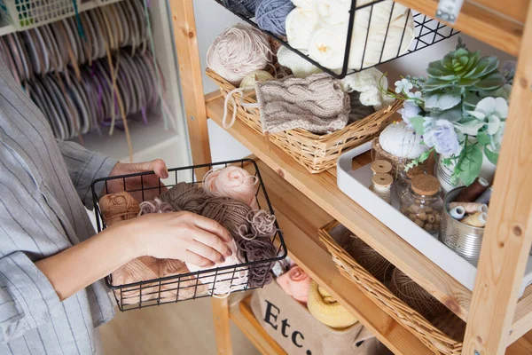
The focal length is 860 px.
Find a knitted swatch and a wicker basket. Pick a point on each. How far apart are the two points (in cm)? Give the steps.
Knitted swatch: at (303, 104), depth ~ 143.0 cm
Wicker basket: at (308, 140), depth ~ 138.8 cm
Difference across the image ~ 6.2 cm
Depth difference = 143.0 - 138.8 = 4.2 cm
Distance = sqrt(difference across the image**2 + depth difference**2) = sqrt(6.2**2 + 4.2**2) = 7.5 cm
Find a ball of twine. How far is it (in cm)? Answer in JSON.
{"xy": [238, 52], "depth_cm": 153.0}
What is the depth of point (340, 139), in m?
1.403
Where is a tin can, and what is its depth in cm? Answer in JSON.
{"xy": [460, 232], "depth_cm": 122.9}
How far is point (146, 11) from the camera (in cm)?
217.1
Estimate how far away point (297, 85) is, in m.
1.440
